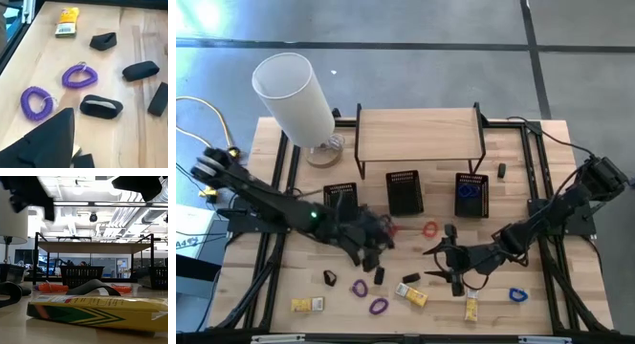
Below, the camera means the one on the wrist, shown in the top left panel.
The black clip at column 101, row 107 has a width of 0.027 metres.
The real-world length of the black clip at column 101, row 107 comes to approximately 0.053 metres.
